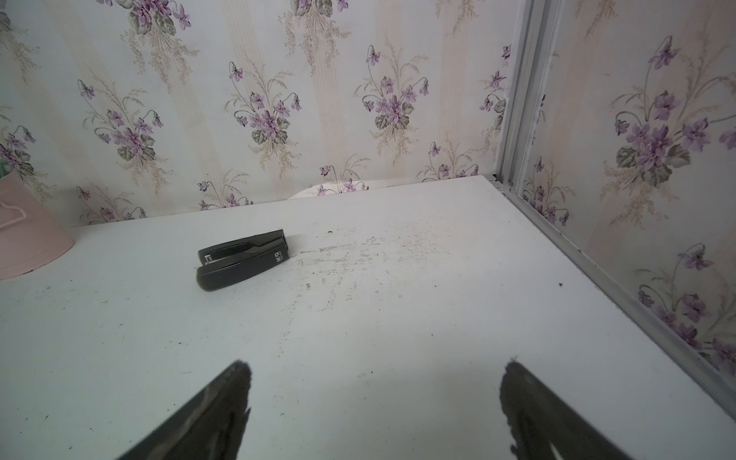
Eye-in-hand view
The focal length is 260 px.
**Question:** Test item: indicate whether the black stapler at (243,259) is located left or right of the gripper.
**Answer:** left

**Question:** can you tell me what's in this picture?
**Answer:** a black stapler sits on a scuffed white surface in front of floral wallpaper, with part of a pink container at the left and two dark gripper fingers at the bottom.

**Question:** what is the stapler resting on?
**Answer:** the stapler is on a white tabletop with some scuffs and specks.

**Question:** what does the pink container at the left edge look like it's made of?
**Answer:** it looks like painted metal, though it could be plastic.

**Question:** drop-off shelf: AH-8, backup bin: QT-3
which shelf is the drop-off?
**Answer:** shelf AH-8

